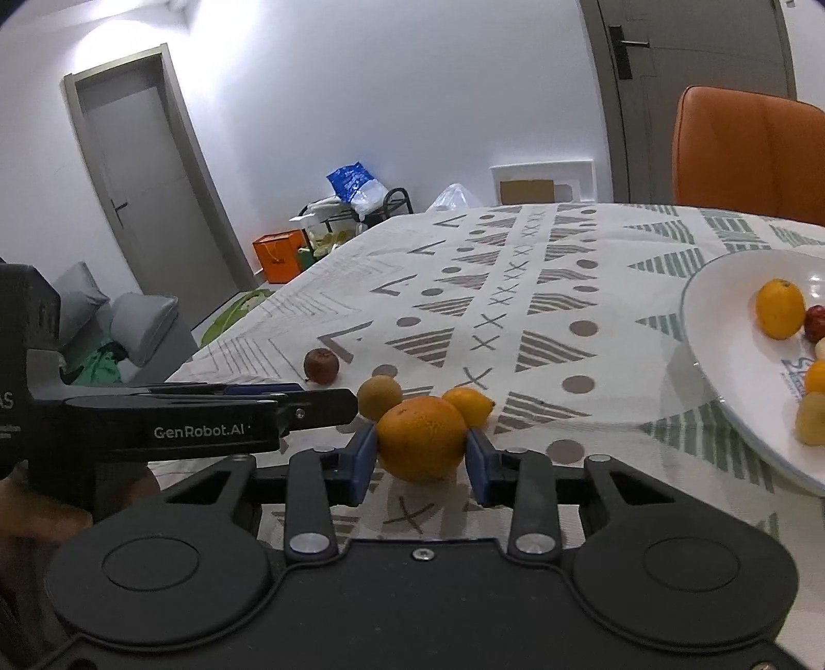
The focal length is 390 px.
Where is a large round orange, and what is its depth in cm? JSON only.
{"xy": [422, 431], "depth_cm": 13.0}
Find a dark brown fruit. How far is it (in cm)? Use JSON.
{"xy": [322, 364], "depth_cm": 25.7}
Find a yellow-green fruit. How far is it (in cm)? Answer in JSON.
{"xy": [379, 394], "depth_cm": 21.0}
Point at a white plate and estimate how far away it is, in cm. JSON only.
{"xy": [728, 282], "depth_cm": 18.5}
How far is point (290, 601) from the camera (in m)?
0.043
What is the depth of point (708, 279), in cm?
18.6
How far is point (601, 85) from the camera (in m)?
1.136
